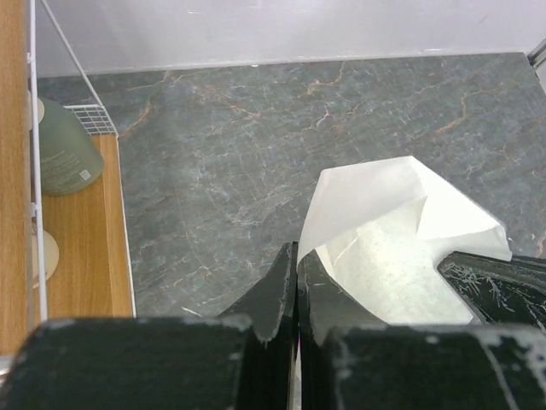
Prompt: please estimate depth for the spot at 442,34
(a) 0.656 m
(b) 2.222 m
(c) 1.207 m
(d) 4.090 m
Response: (a) 0.656 m

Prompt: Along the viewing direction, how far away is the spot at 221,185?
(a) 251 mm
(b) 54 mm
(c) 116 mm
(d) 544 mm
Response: (d) 544 mm

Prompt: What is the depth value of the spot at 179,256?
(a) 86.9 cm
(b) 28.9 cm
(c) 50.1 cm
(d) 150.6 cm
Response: (c) 50.1 cm

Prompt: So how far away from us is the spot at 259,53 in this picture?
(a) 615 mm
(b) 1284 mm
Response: (a) 615 mm

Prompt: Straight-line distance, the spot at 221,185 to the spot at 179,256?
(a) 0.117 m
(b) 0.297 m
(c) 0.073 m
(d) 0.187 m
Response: (a) 0.117 m

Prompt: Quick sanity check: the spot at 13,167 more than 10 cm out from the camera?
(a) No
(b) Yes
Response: (b) Yes

